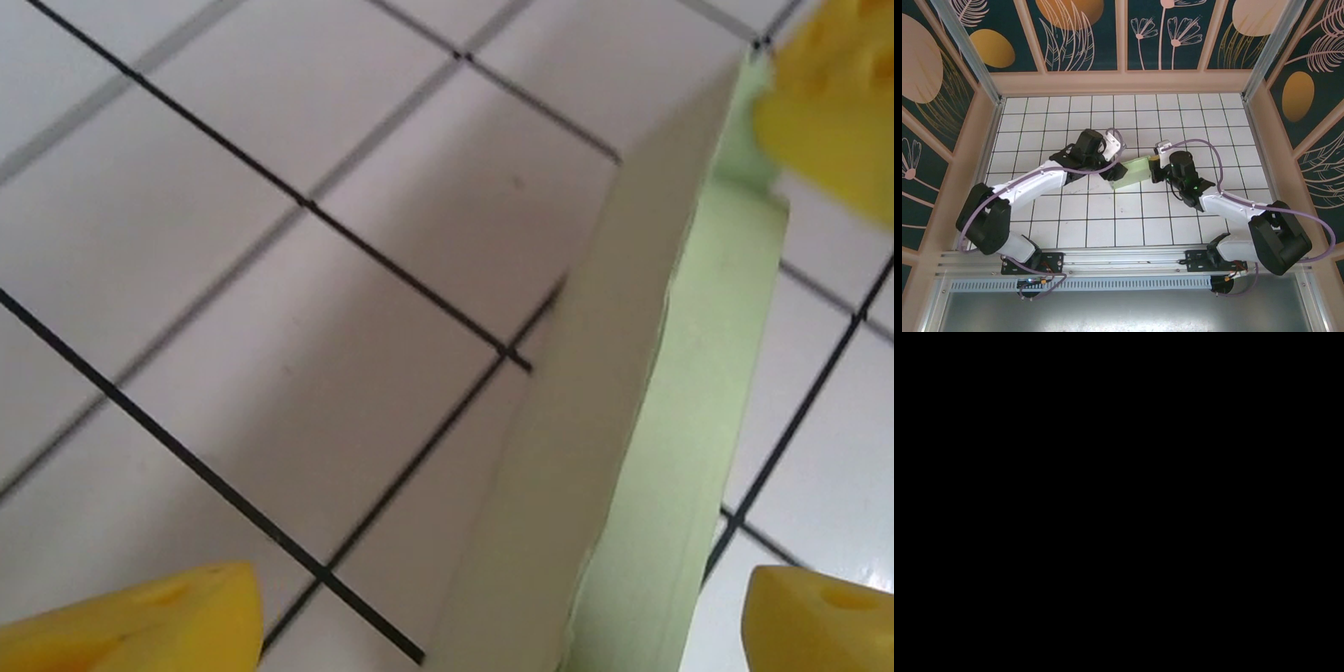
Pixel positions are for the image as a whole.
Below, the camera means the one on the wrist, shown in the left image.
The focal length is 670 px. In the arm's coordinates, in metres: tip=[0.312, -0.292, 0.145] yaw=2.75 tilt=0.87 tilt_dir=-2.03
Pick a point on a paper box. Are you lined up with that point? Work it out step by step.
Paper box: at (631, 452)
Going straight down, the gripper lands at: (465, 623)
Offset right in the picture ≈ 0.027 m
Offset up in the picture ≈ 0.027 m
Picture right, in the arm's axes = (cos(yaw), sin(yaw)) = (cos(2.75), sin(2.75)) = (-0.924, 0.382)
Picture up, in the arm's axes = (-sin(yaw), cos(yaw)) = (-0.382, -0.924)
Move = offset right × picture right + offset up × picture up = 0.027 × (-0.924, 0.382) + 0.027 × (-0.382, -0.924) = (-0.035, -0.015) m
New position = tip + move = (0.312, -0.292) + (-0.035, -0.015) = (0.277, -0.307) m
Distance to move = √((-0.035)² + (-0.015)²) = 0.038 m
Lined up (within 0.02 m)? 0.038 ≥ 0.02, so no
